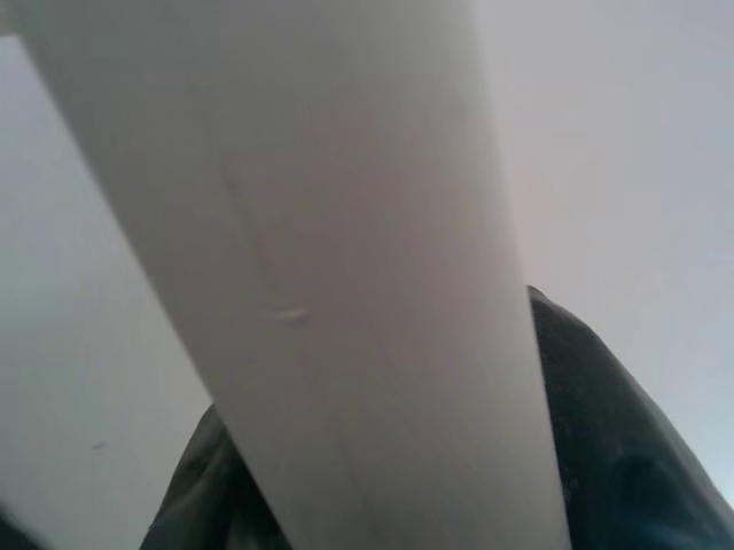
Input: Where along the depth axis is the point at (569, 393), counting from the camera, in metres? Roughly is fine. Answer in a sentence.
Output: The estimated depth of the point at (569, 393) from the camera is 0.06 metres.
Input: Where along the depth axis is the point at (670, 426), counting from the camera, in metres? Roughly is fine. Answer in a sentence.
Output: The estimated depth of the point at (670, 426) from the camera is 0.06 metres.
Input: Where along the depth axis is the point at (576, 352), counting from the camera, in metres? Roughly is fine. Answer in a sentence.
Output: The estimated depth of the point at (576, 352) from the camera is 0.07 metres.
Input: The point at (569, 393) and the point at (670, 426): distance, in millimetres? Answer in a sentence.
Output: A straight line from the point at (569, 393) to the point at (670, 426) would be 14 millimetres long.
